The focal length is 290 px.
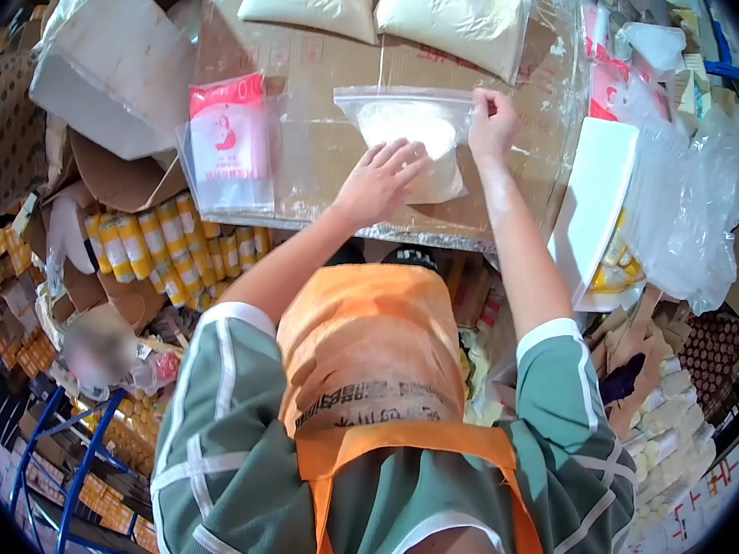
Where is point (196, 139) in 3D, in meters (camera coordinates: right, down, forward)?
(-0.405, -0.315, 0.520)

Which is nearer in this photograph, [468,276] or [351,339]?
[351,339]

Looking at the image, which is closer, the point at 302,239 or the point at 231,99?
the point at 302,239

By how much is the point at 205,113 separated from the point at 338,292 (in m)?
0.49

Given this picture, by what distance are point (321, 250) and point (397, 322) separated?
0.21 meters

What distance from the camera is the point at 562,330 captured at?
29.6cm

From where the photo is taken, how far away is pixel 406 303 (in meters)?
0.55

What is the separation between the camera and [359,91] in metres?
0.37

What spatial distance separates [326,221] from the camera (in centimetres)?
39.0

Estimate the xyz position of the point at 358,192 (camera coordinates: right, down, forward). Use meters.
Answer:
(-0.015, -0.121, 0.399)

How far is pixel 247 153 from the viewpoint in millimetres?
555

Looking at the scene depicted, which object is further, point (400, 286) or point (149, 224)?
point (149, 224)

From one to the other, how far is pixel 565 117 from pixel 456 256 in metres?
0.64

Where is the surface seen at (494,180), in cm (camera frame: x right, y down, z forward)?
(17.4, -13.2, 35.3)

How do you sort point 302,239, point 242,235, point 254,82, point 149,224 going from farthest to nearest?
point 242,235, point 149,224, point 254,82, point 302,239

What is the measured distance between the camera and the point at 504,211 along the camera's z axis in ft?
1.14

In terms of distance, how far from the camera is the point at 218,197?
0.62m

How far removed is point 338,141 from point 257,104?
20.0 centimetres

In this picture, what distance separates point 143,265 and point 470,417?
65.81 inches

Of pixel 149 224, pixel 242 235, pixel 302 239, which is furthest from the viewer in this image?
pixel 242 235

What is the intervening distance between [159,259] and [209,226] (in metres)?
0.24

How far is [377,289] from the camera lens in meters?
0.56

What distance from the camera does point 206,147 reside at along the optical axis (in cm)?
53.4
